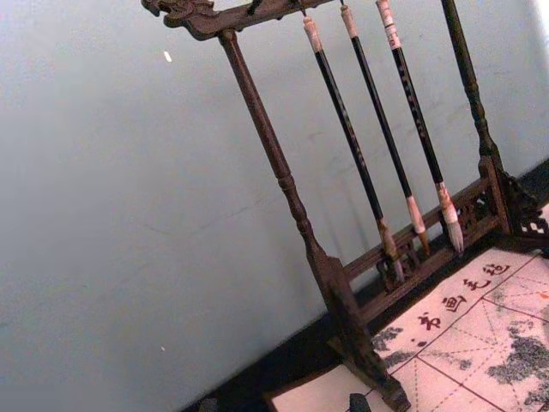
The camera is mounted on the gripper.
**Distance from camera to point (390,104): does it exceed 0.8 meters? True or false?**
false

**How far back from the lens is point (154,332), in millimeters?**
about 377 millimeters

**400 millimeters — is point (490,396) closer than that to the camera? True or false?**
true

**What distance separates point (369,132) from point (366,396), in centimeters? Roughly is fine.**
about 29 centimeters

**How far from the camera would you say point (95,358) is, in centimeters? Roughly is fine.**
about 36 centimeters

